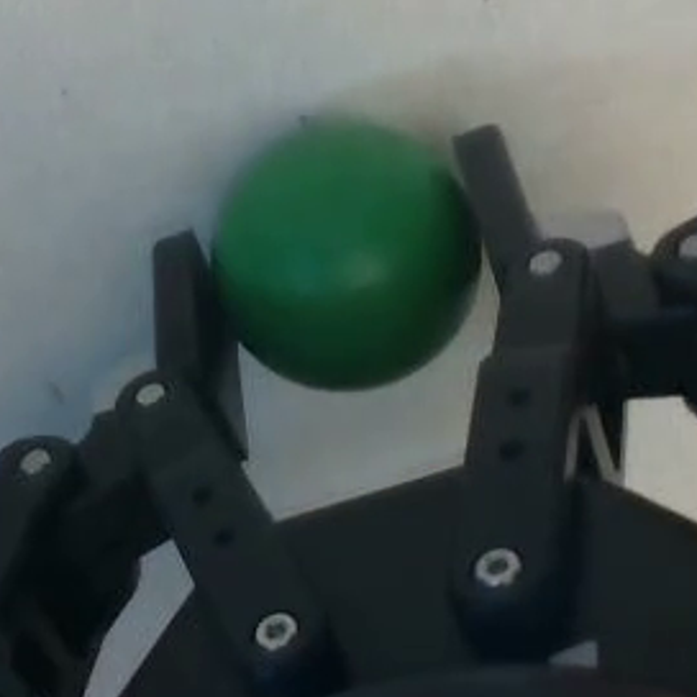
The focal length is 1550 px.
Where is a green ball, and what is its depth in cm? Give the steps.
Location: (347, 252)
Endpoints: (297, 134), (394, 376)
Apparent size = sqrt((394 - 297)^2 + (376 - 134)^2) = 261 px
Real size: about 4.1 cm
Depth = focal length * real size / apparent size = 1550 * 4.1 / 261 = 24.3 cm
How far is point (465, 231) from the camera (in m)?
0.23
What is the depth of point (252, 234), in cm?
23.8
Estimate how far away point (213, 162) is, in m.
0.26
